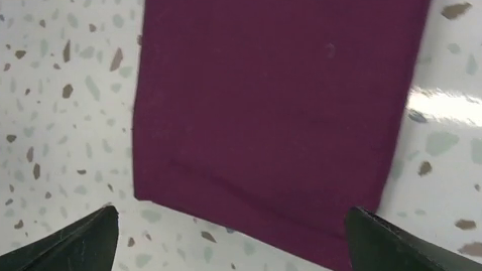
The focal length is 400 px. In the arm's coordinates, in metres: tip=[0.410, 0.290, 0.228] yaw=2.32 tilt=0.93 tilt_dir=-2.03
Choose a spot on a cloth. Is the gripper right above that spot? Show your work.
Cloth: pixel (283, 25)
Spot straight below the gripper: (338, 182)
Error right in the image ≈ -0.041 m
Error up in the image ≈ 0.131 m
Image right, in the arm's axes = (cos(yaw), sin(yaw)) = (cos(2.32), sin(2.32)) = (-0.681, 0.732)
Image up, in the arm's axes = (-sin(yaw), cos(yaw)) = (-0.732, -0.681)
Move = error right · image right + error up · image up = -0.041 · (-0.681, 0.732) + 0.131 · (-0.732, -0.681) = (-0.068, -0.119) m
New position = tip + move = (0.410, 0.290) + (-0.068, -0.119) = (0.342, 0.171) m
Length of the move = √((-0.068)² + (-0.119)²) = 0.137 m
Lined up (within 0.02 m)? 0.137 ≥ 0.02, so no
